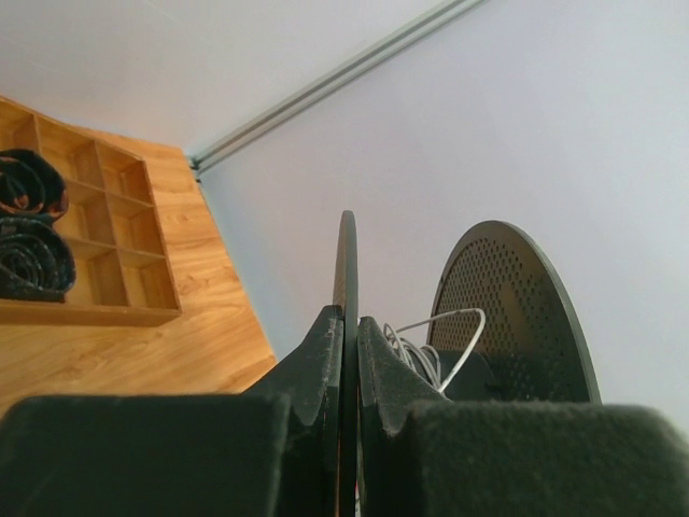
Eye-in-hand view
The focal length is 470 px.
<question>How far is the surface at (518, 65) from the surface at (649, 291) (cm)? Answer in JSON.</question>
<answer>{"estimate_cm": 44.3}</answer>
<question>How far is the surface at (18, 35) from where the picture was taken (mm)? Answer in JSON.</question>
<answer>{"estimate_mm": 506}</answer>
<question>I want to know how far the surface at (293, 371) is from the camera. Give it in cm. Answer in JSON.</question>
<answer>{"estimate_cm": 9.3}</answer>
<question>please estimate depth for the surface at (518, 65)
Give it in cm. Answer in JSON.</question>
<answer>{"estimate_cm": 80.1}</answer>
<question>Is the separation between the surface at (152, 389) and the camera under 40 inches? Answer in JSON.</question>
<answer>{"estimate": true}</answer>
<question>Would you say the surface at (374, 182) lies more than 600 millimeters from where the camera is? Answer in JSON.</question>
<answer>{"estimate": true}</answer>
